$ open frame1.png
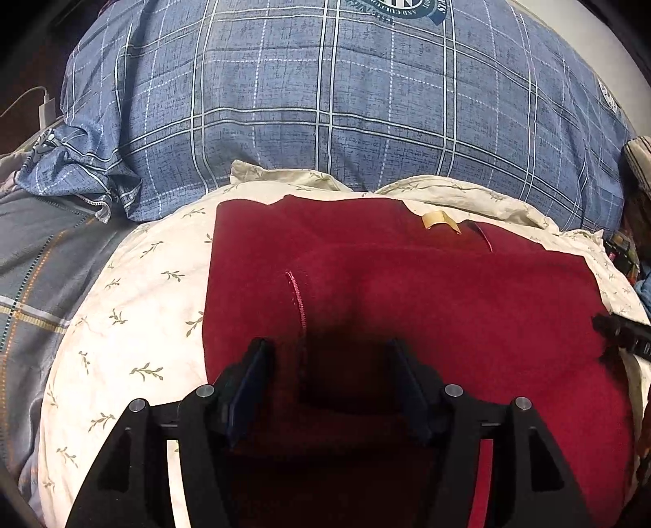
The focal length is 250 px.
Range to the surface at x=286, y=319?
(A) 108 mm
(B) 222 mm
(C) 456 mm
(A)
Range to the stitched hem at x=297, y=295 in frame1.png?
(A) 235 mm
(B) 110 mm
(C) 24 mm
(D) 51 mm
(B)
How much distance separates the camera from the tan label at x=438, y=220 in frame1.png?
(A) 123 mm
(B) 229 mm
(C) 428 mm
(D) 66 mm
(B)
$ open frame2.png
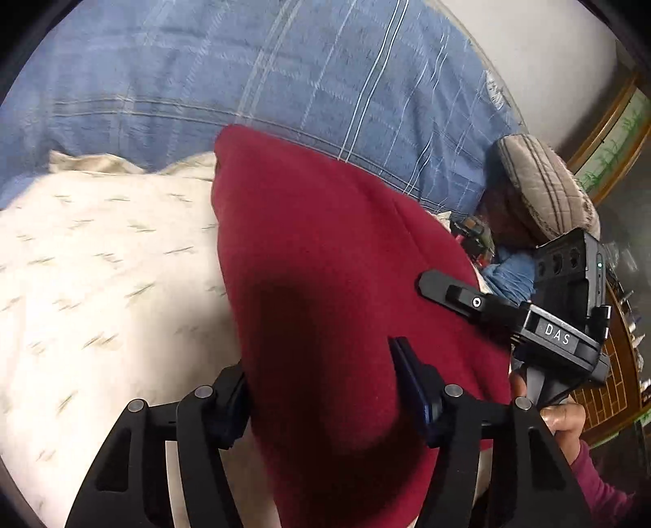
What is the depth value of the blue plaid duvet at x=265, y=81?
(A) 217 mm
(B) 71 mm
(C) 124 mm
(A)
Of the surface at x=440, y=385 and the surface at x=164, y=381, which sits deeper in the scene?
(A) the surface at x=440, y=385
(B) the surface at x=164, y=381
(B)
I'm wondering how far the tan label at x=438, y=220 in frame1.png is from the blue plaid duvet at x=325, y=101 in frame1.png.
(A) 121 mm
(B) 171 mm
(B)
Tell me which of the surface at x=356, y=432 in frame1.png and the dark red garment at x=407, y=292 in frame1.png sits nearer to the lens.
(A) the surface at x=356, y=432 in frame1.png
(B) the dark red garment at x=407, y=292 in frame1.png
(A)
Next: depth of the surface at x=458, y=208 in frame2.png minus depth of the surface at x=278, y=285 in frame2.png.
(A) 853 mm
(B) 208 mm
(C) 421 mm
(C)
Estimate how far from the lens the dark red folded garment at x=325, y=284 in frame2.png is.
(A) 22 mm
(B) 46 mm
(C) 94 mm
(C)
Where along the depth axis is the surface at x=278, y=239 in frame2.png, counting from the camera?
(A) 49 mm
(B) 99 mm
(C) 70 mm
(B)
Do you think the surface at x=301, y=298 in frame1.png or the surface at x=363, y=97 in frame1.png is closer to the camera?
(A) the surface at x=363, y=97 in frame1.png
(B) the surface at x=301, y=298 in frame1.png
(B)
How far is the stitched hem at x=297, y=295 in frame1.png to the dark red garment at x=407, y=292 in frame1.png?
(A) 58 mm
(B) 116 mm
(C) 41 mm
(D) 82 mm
(A)
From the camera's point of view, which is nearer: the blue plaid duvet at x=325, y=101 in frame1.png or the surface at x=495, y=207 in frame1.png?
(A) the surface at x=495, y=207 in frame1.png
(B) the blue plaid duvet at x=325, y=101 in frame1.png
(B)
